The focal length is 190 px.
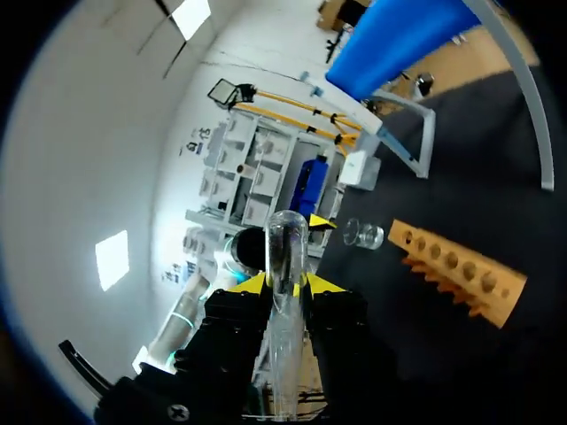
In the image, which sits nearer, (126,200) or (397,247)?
(397,247)

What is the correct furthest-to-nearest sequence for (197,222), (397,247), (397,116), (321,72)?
(321,72) > (197,222) > (397,116) > (397,247)

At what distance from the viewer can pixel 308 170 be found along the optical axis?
6.788ft

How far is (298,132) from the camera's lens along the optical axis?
1746 millimetres

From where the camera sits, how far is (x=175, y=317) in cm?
50.4

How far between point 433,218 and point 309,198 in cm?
153.4

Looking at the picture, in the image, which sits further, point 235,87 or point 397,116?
point 235,87

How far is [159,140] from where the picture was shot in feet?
6.364

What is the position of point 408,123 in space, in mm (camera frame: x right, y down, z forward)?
(323, -223, 383)

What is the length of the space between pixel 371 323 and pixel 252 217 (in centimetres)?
163.4

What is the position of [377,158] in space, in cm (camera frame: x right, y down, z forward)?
(27.9, -15.2, 51.6)

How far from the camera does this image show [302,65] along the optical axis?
2.079 m

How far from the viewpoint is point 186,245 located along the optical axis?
1873 millimetres

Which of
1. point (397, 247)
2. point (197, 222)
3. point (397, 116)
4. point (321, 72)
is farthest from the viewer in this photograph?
point (321, 72)

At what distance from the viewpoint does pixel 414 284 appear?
0.871ft

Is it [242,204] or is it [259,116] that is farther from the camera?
[242,204]

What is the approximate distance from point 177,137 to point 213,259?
167.9 centimetres

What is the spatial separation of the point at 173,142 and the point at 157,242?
4.902ft

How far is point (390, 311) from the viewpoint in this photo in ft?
0.976

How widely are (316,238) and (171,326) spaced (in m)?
1.833

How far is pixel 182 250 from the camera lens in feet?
7.736

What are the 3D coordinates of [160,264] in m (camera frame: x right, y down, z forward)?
(-2.004, 0.902, 2.370)

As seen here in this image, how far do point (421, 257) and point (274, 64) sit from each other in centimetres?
279.8
